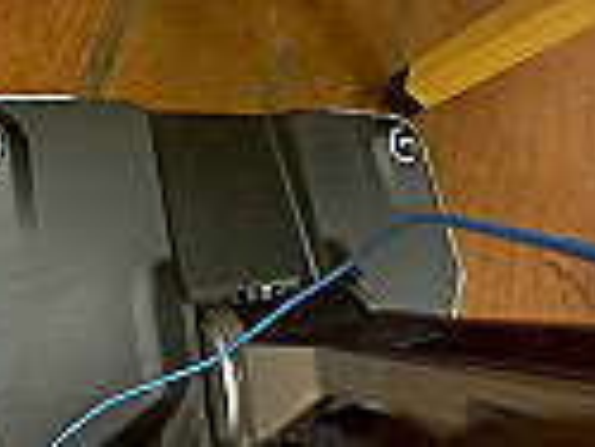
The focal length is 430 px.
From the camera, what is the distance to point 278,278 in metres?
0.517

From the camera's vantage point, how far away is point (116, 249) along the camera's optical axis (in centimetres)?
40.7

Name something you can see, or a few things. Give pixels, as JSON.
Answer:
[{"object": "blue cable", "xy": [525, 230]}]

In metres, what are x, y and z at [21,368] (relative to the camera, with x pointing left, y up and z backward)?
(0.235, -0.124, -0.348)

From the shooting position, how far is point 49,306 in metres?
0.370

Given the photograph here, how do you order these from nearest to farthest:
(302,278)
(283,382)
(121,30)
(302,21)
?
(283,382) → (302,278) → (121,30) → (302,21)

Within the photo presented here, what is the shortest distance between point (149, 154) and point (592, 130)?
1.597 metres

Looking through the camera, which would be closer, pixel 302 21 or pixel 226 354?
pixel 226 354

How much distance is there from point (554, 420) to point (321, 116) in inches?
19.34

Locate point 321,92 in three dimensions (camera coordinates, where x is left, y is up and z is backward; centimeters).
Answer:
(-5.2, 30.1, -100.0)

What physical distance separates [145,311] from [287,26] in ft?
2.590

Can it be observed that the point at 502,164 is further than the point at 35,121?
Yes

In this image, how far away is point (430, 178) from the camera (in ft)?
2.198

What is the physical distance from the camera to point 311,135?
57.5 cm

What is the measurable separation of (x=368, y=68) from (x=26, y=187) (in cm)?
88.9

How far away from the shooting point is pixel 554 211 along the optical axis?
1414 millimetres

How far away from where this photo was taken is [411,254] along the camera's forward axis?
609 mm

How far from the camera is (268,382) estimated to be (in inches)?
12.43
